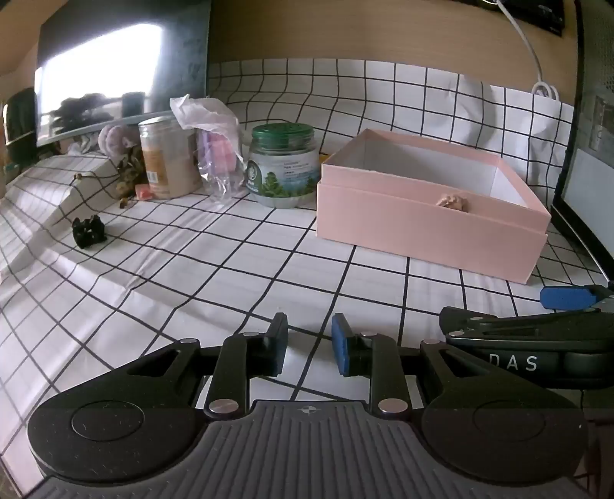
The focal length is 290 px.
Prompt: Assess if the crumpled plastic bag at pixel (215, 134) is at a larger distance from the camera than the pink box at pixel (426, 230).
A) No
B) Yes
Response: B

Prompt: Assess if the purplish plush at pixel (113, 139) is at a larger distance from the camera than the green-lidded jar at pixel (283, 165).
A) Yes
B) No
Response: A

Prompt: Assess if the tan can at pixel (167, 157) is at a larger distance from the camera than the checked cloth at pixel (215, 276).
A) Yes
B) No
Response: A

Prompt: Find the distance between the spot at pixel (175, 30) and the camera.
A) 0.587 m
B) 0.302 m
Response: B

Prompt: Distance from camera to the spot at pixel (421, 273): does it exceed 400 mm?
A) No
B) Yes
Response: A

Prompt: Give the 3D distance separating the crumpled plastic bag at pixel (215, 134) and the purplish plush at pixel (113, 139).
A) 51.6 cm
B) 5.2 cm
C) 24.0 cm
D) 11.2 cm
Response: C

